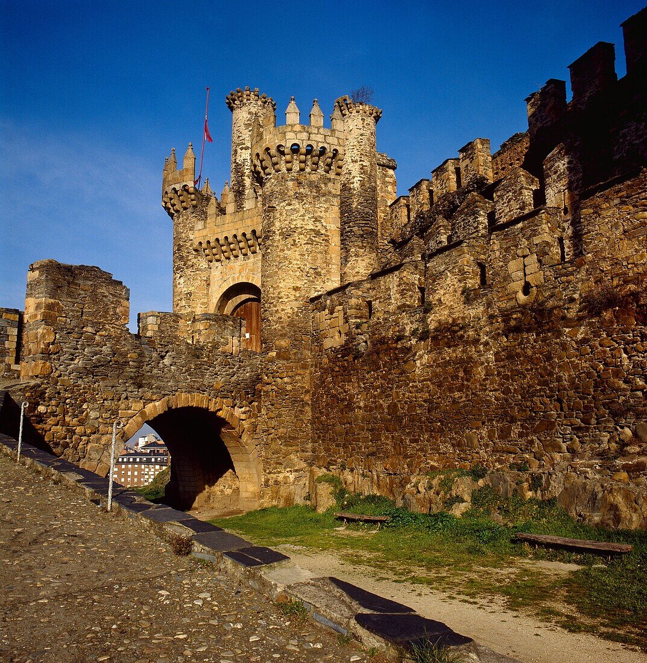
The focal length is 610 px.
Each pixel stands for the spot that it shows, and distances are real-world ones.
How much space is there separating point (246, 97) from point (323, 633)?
20.8 meters

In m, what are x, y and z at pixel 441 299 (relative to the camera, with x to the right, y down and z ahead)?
(2.24, -0.60, 11.52)

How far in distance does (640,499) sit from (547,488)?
1453 millimetres

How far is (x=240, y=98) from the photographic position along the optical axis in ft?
71.7

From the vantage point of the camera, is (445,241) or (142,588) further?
(445,241)

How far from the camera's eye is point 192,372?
47.0 ft

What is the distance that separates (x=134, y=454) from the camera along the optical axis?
73875 mm

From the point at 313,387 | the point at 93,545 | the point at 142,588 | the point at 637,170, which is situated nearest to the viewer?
the point at 142,588

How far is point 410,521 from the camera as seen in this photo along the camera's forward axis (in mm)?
9961

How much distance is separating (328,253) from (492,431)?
7398 millimetres

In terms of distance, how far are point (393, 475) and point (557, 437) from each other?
4.01 m

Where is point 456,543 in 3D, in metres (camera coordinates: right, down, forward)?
(1.80, 2.88, 8.26)

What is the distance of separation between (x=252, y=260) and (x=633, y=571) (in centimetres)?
1382

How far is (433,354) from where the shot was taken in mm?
11453

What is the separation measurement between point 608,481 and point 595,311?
2.32 meters

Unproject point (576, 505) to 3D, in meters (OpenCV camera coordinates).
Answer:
(3.34, 2.30, 8.02)

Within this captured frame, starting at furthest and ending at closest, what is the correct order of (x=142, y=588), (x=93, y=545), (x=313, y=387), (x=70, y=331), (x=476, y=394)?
1. (x=313, y=387)
2. (x=70, y=331)
3. (x=476, y=394)
4. (x=93, y=545)
5. (x=142, y=588)

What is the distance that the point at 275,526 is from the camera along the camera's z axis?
12016mm

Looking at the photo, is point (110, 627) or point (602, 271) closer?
point (110, 627)

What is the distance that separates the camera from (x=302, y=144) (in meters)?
15.9

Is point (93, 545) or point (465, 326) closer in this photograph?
point (93, 545)

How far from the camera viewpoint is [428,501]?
10.3 m

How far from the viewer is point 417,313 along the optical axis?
1205 centimetres
